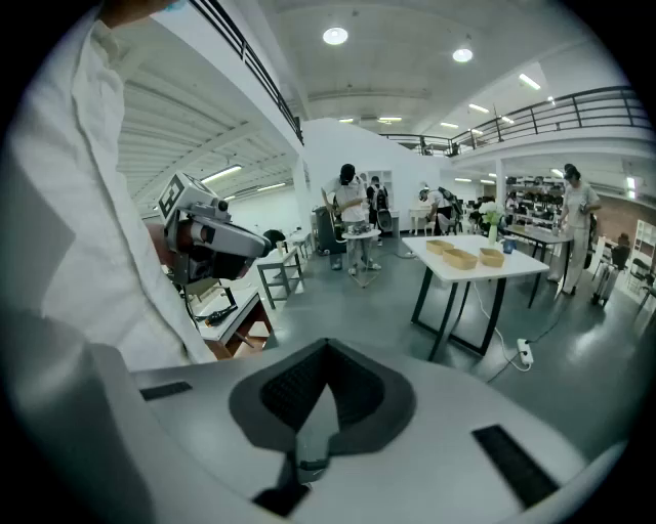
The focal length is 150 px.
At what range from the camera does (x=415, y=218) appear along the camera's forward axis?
3.970 m

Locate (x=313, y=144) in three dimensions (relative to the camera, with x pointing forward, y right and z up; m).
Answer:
(3.663, -0.471, 3.283)

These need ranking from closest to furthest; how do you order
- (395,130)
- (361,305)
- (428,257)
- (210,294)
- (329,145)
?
(428,257) → (361,305) → (210,294) → (329,145) → (395,130)

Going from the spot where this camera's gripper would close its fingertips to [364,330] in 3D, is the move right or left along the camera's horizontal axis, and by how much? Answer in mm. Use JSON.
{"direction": "right", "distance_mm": 318}

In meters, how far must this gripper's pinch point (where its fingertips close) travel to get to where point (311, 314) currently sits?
1.642

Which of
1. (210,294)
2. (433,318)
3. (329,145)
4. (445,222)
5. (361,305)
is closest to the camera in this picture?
(433,318)

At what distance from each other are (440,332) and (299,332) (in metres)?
1.182

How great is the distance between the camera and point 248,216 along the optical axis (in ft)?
16.654

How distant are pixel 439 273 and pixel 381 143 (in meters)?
4.653

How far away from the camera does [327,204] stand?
2108mm

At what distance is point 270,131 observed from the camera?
1.792 metres

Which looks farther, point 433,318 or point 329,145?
point 329,145

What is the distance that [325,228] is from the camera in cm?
313.7

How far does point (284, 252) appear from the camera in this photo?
2.189 meters

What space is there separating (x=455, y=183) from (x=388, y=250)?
379.5 cm

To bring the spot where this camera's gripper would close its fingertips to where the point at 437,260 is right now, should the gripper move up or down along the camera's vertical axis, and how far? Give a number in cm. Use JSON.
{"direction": "up", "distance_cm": 6.4}

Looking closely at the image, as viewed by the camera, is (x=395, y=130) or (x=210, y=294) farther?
(x=395, y=130)

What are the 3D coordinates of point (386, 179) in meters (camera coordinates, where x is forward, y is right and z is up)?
(3.803, 1.560, 2.290)

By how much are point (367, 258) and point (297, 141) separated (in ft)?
10.065

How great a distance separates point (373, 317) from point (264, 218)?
5.010m

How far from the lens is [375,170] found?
3745 mm

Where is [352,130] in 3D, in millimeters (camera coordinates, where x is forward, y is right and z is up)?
(3497, 610, 3686)

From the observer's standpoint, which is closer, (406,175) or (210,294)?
(210,294)

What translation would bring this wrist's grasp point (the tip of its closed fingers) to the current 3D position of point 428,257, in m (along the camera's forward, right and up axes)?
(0.621, 0.524, 0.081)

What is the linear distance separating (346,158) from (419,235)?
2905 mm

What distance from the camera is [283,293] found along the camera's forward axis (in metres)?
2.230

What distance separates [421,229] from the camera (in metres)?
4.149
